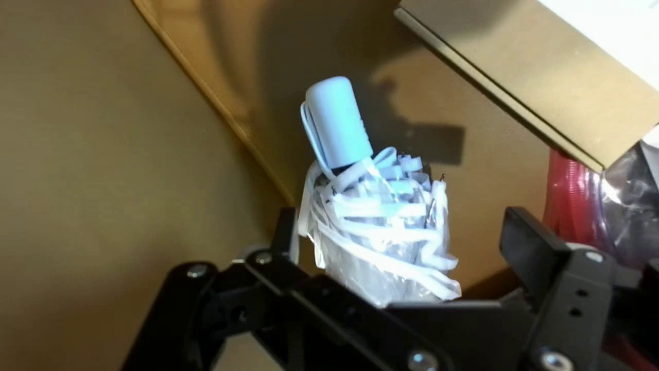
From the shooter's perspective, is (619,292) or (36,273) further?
(36,273)

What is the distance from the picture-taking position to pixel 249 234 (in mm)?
286

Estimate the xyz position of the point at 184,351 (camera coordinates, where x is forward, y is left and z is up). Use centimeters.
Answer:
(8.0, 3.1, -3.5)

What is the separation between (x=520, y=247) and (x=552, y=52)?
0.470ft

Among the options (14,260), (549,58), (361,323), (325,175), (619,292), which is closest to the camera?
(361,323)

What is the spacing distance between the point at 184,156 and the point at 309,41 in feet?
0.444

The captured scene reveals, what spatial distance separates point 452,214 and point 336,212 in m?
0.100

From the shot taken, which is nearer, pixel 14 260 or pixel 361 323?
pixel 361 323

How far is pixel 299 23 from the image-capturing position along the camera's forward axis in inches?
12.19

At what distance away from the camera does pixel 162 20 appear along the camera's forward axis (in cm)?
35.7

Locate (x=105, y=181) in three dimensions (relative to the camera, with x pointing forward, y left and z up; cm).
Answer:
(21.1, 12.6, 0.3)

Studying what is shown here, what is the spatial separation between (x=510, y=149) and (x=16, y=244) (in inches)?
11.19

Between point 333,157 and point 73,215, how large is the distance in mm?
151

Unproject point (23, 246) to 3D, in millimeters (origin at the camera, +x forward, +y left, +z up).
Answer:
(159, 129, -25)

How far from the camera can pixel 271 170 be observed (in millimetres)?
358

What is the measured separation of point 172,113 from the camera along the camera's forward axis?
0.303 m

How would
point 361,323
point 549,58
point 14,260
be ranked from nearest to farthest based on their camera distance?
point 361,323 → point 14,260 → point 549,58

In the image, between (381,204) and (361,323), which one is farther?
(381,204)

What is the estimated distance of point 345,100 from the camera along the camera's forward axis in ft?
0.844

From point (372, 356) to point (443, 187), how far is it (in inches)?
8.04

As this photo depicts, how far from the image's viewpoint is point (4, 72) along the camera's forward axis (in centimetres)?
20.2

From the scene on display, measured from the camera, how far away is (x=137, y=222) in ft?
0.693

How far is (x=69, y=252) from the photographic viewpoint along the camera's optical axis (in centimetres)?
17.2
